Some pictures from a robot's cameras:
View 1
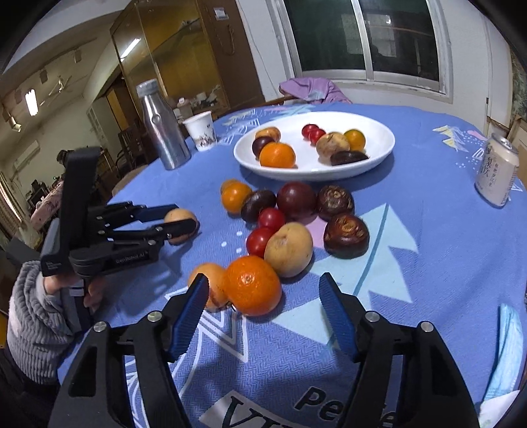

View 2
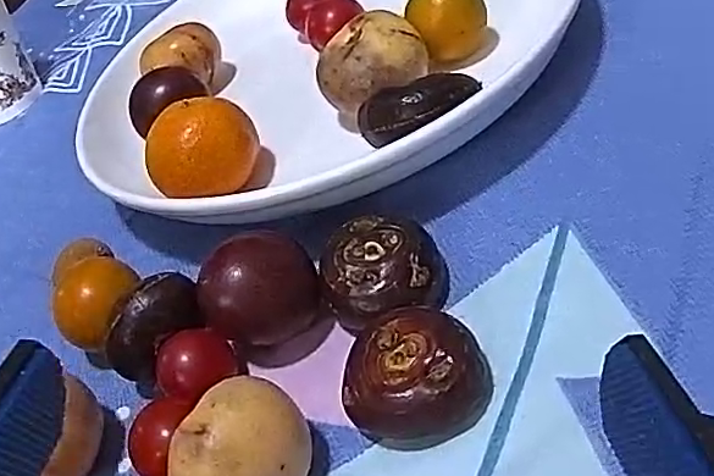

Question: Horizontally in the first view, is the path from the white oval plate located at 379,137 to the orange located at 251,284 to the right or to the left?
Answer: left

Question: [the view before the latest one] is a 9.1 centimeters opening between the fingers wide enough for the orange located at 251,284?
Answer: yes

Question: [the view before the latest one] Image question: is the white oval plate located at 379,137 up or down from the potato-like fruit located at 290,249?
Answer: up

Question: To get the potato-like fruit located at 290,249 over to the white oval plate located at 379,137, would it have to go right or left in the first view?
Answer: right

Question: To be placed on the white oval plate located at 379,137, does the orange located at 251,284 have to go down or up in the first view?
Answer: up

